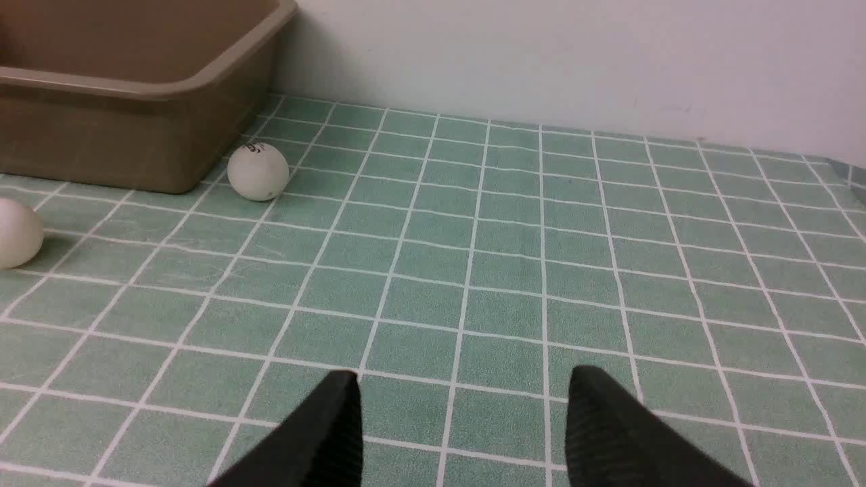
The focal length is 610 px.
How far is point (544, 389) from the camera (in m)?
0.320
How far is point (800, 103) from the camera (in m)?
0.555
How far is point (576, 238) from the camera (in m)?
0.437
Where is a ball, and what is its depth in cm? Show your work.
Position in the image: (260, 173)
Opposite edges: (236, 150), (279, 193)
Span in the image = √((279 - 236)² + (193 - 150)²) = 61 px
Actual span ≈ 4.0 cm
Depth = focal length · actual span / span in the image = 610 · 4.0 / 61 = 40.0 cm
